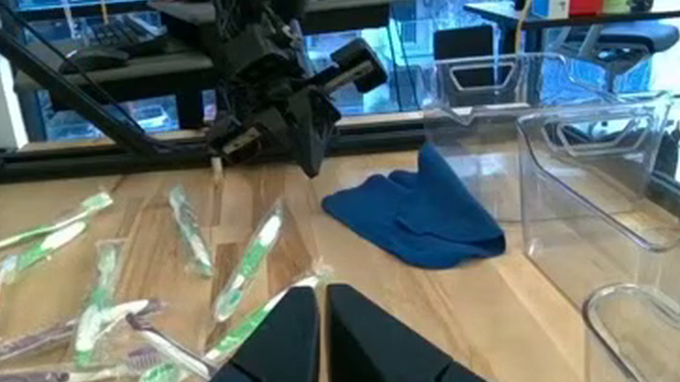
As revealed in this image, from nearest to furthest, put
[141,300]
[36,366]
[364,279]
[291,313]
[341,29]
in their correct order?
[291,313] < [36,366] < [141,300] < [364,279] < [341,29]

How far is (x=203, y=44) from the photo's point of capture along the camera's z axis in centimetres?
113.4

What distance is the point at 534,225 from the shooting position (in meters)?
0.513

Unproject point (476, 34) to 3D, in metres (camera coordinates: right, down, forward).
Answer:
(0.733, -0.855, 3.449)

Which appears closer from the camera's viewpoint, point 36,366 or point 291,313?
point 291,313

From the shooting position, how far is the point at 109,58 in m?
1.060

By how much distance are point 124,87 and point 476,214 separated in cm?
74.3

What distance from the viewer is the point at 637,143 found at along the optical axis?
0.546 metres

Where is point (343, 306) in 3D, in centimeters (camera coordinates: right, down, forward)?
(0.0, 1.8, 9.5)

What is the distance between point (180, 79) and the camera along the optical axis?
1095mm

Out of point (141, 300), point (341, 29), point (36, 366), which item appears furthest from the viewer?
point (341, 29)

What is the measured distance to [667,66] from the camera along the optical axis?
13.752ft

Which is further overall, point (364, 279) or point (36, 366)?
point (364, 279)

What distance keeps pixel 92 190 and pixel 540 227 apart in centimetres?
47.6

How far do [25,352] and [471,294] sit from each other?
30.9cm

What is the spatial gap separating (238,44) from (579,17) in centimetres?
221.8

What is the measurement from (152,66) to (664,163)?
83.3 centimetres

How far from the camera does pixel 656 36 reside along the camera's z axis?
3615mm

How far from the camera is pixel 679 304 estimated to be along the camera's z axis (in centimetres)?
43.3

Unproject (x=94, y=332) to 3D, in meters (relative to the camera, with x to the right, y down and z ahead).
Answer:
(-0.160, 0.092, 0.378)

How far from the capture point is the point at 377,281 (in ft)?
1.534

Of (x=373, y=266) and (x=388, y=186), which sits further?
(x=388, y=186)

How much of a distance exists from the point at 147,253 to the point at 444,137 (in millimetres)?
346
